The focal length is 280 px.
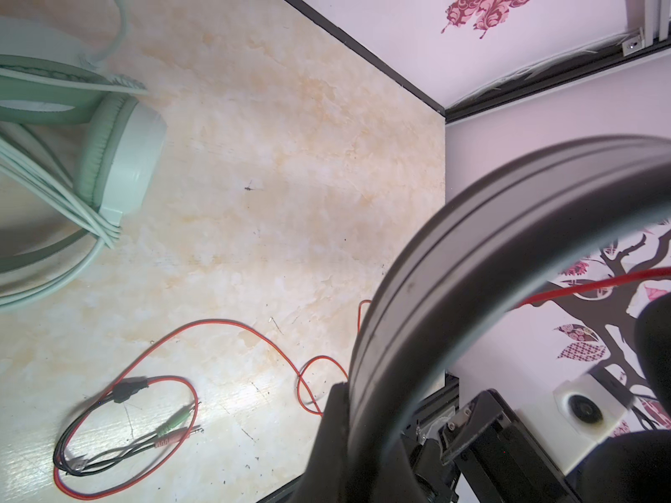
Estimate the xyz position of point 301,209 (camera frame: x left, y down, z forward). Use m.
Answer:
(0.053, -0.065, 0.461)

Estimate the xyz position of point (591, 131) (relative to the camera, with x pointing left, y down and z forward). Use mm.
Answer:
(-572, -250, 580)

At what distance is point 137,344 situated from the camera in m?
0.324

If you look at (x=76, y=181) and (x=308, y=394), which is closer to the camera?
(x=76, y=181)

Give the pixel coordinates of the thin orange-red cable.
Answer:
(215, 321)

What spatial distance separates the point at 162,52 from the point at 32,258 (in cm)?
24.1

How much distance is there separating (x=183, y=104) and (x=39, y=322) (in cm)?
25.4

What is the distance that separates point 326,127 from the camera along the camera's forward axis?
19.43 inches

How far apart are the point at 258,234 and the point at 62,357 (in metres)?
0.226

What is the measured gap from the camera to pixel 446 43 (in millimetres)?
581

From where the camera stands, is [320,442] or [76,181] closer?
[320,442]

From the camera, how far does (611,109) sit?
0.555 metres

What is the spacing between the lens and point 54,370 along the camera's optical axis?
28.5cm

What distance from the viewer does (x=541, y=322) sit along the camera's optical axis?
651 millimetres

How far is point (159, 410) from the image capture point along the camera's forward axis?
0.340m

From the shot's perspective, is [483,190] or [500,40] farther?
[500,40]

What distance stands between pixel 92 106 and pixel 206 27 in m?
0.208

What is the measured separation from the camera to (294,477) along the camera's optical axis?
456 mm
